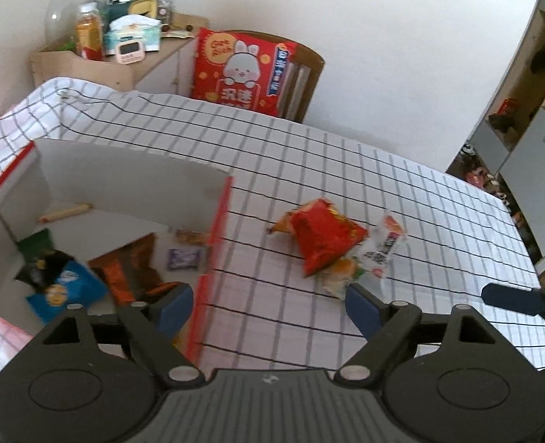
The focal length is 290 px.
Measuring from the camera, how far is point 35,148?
27.4 cm

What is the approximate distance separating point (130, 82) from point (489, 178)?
2.741 metres

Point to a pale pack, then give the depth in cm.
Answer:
(341, 275), 33.6 cm

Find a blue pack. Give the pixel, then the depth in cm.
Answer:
[65, 289], 23.9 cm

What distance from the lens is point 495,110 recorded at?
7.229 feet

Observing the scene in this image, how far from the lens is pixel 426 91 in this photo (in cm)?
103.7

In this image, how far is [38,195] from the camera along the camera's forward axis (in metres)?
0.305

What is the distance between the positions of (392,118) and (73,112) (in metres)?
1.195

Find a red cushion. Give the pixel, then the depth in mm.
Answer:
(239, 72), 931 mm

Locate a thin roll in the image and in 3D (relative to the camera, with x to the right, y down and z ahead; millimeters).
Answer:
(65, 212), at (-284, -12, 328)

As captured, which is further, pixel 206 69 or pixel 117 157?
pixel 206 69

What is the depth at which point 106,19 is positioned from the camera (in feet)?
1.931

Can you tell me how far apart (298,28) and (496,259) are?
99.9cm

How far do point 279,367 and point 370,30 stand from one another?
113.2 cm

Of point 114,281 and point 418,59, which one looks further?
point 418,59

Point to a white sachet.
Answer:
(384, 246)

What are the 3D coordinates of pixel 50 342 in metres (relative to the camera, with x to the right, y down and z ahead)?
(-0.065, 0.036, 0.062)

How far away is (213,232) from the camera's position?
24.8cm

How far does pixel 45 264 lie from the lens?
241mm

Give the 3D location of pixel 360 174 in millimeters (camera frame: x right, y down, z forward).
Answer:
(166, -88, 526)

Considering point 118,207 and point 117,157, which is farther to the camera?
point 118,207

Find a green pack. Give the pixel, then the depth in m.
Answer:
[36, 241], 0.283 m

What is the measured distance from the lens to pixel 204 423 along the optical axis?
0.042 m
